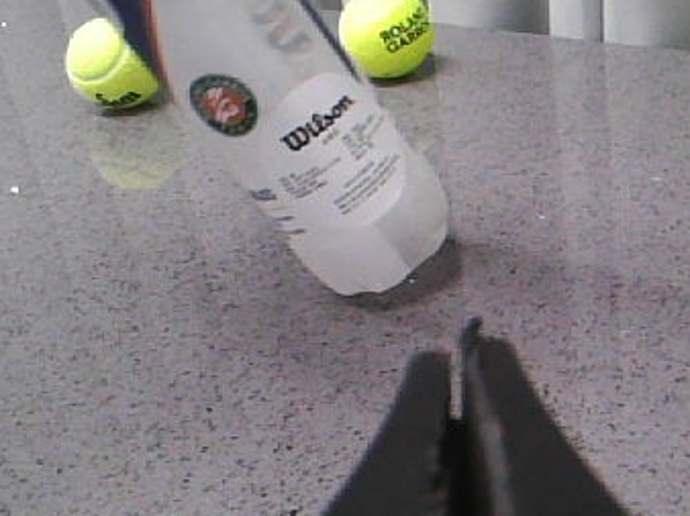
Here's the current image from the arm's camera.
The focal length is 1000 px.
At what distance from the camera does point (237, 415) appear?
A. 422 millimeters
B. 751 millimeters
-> A
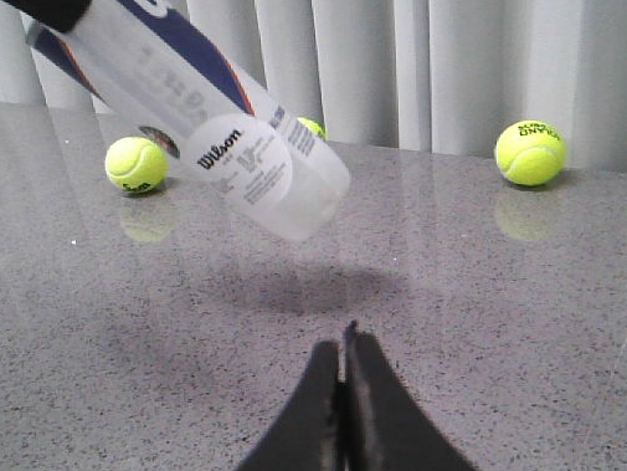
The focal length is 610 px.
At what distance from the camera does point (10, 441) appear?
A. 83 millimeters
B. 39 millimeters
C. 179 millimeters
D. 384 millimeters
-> D
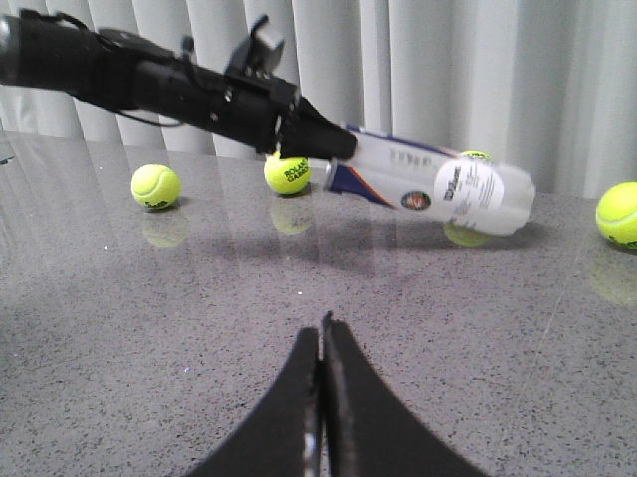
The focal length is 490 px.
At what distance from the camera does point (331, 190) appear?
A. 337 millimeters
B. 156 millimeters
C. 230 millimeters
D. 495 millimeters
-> D
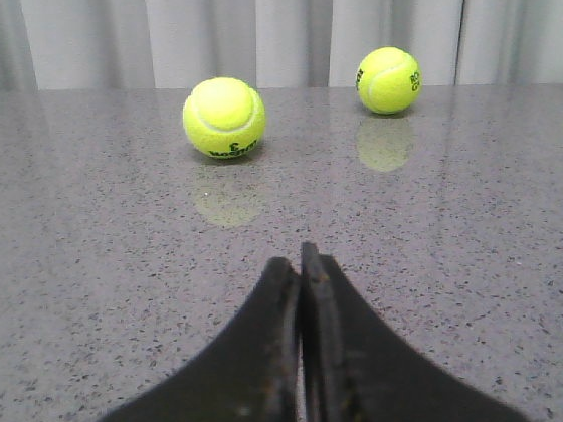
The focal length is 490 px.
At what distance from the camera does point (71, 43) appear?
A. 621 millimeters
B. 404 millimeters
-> A
